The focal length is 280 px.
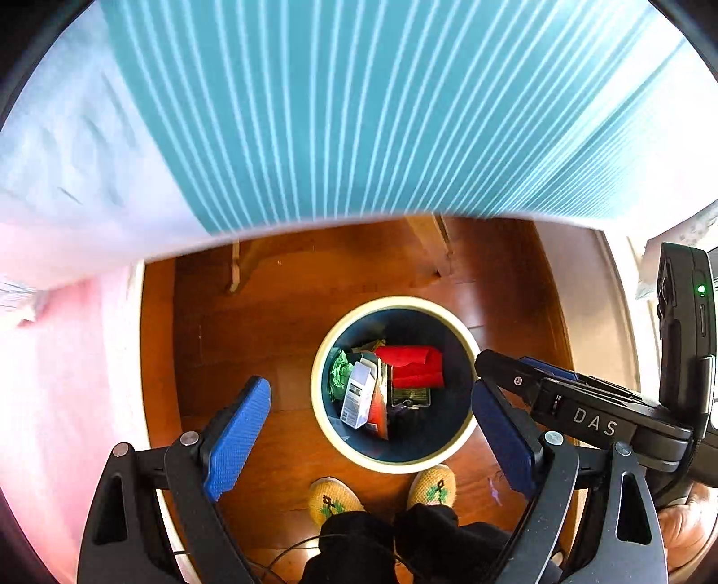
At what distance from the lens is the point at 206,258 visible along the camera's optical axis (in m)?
0.601

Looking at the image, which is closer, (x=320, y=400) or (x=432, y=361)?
(x=320, y=400)

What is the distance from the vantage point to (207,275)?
59.2cm

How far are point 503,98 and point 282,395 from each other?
61.2cm

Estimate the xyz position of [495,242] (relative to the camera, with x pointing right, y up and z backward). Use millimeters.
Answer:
(369, 191, -738)

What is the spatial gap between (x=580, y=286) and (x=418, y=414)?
0.508 m

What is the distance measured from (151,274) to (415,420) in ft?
1.877

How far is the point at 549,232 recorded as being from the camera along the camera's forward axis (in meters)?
0.627

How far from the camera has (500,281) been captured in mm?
708

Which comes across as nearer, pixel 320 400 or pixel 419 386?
pixel 320 400

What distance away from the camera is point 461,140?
0.070 metres

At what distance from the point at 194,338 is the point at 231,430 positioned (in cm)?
59.9

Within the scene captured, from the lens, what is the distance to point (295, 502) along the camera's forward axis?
507 mm

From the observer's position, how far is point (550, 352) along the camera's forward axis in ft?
2.225

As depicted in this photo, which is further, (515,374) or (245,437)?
(515,374)

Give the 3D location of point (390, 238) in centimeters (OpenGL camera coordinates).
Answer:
(5.3, 17.6, -68.7)

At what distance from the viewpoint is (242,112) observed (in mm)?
49
